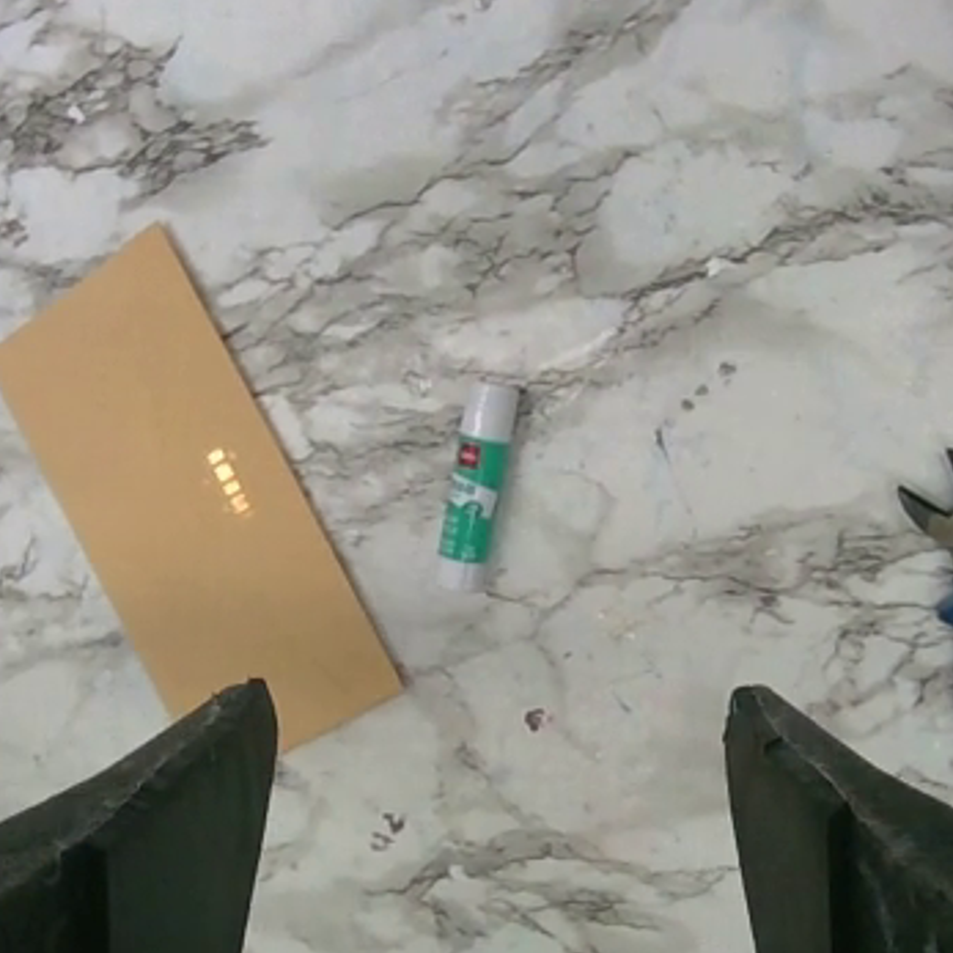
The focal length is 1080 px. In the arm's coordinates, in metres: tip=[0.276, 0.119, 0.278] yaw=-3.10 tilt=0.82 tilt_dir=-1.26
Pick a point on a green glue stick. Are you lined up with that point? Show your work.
Green glue stick: pixel (490, 413)
Going straight down, the gripper lands at: (729, 558)
Error right in the picture ≈ -0.088 m
Error up in the picture ≈ 0.056 m
Picture right, in the arm's axes = (cos(yaw), sin(yaw)) = (cos(-3.10), sin(-3.10)) = (-0.999, -0.042)
Picture up, in the arm's axes = (-sin(yaw), cos(yaw)) = (0.042, -0.999)
Move = error right × picture right + error up × picture up = -0.088 × (-0.999, -0.042) + 0.056 × (0.042, -0.999) = (0.090, -0.052) m
Goal = tip + move = (0.276, 0.119) + (0.090, -0.052) = (0.366, 0.067) m
Length of the move = √(0.090² + (-0.052)²) = 0.104 m
Lined up (within 0.02 m)? 0.104 ≥ 0.02, so no
